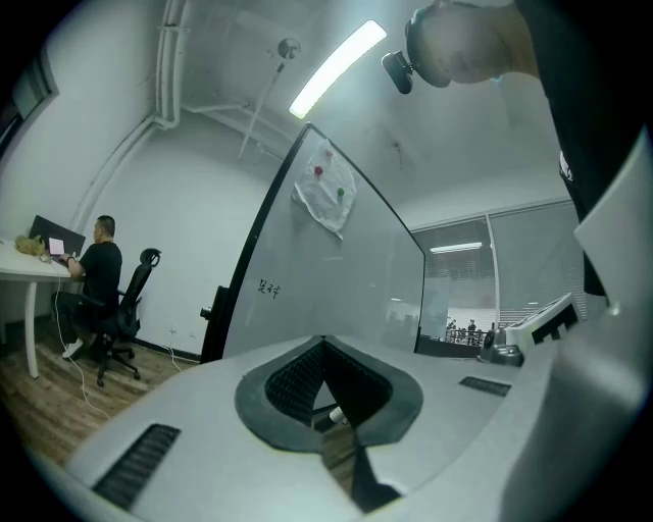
### the surface at (408, 285) further from lens than the surface at (336, 216)
yes

### how far behind the surface at (452, 178), depth-wise, is the surface at (415, 156), in m?
The surface at (415, 156) sits 0.26 m further back.

### Find the distance between the surface at (408, 285) and the surface at (235, 219). Use m.
Approximately 2.16 m.

### For this image, determine the depth of the surface at (235, 219). Use m.
Close to 1.91 m.

